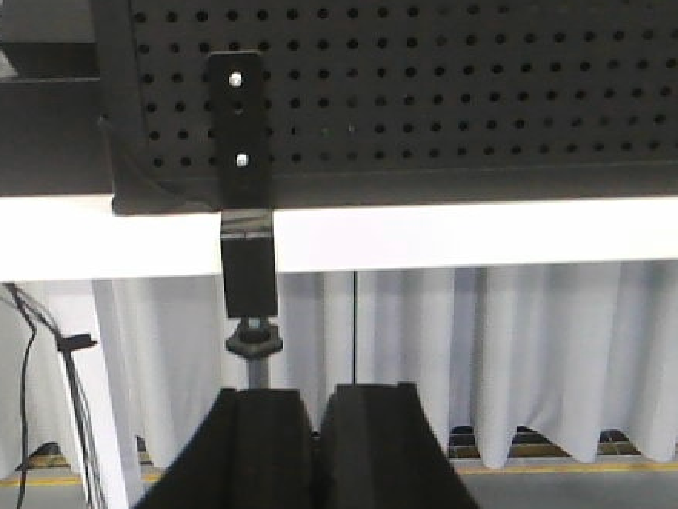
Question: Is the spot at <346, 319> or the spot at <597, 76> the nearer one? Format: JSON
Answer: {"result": "spot at <597, 76>"}

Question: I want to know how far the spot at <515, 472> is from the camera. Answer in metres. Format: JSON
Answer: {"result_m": 1.47}

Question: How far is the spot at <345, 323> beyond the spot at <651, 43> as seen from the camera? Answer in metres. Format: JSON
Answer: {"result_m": 0.87}

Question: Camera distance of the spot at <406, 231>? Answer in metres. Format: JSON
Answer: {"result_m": 0.45}

